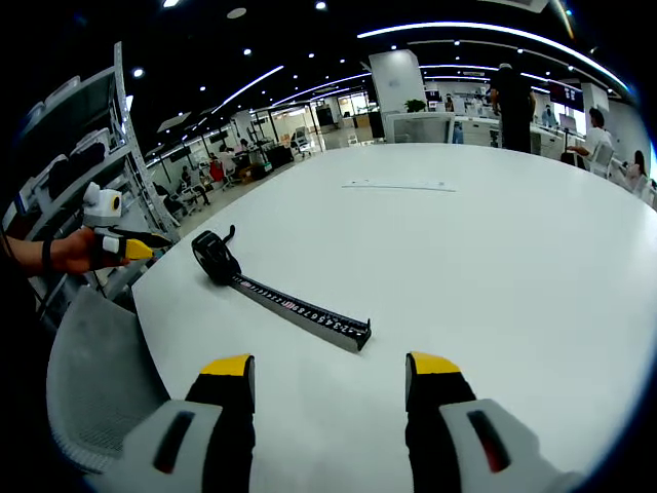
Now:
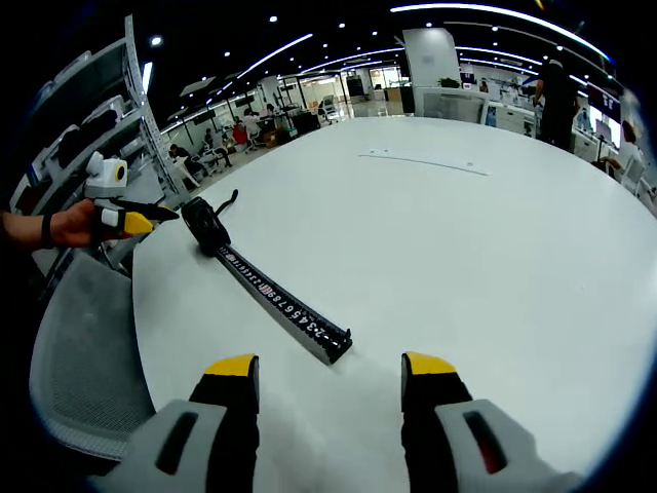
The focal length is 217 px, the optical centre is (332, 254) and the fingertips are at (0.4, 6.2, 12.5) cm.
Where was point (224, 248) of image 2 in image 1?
[236, 277]
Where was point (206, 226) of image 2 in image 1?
[221, 257]
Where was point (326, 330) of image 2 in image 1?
[350, 325]
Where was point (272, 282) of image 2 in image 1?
[293, 299]
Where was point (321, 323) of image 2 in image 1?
[345, 321]
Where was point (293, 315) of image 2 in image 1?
[319, 320]
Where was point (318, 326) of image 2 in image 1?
[342, 324]
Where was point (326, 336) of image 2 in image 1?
[351, 330]
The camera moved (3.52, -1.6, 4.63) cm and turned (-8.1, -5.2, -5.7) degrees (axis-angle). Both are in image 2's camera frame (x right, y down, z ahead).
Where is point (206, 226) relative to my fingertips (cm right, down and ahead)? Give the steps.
In image 1: (221, 257)
Lens distortion: too large to triangulate
Depth by eye ≈ 28.4 cm
Right of the camera ≈ -18.7 cm
Down from the camera ≈ -4.2 cm
Offset = (right, down, depth) - fingertips = (-18.7, -4.2, 28.4) - (0.4, 6.2, 12.5) = (-19.1, -10.4, 15.9) cm
If I closed now, would that point be between the fingertips? no
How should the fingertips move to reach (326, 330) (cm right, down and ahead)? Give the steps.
In image 1: (350, 325)
Lens distortion: small
Corrected for the turn = (350, 325) rotated by (8.1, 5.2, 5.7) degrees = (364, 295)
Disparity in x = 364 - 326 = 38 px
Pixels from centre = 364 - 332 = 32 px
Depth = (focal length * move right - pixels from centre * move ahead) / disparity = (217 * 3.52 - 32 * 4.63) / 38 = (763.84 - 148.16) / 38 = 615.68 / 38 = 16.2 cm
Right of the camera ≈ -0.4 cm
Down from the camera ≈ 5.9 cm
Offset = (right, down, depth) - fingertips = (-0.4, 5.9, 16.2) - (0.4, 6.2, 12.5) = (-0.8, -0.3, 3.7) cm
If I closed now, would that point be between the fingertips? no
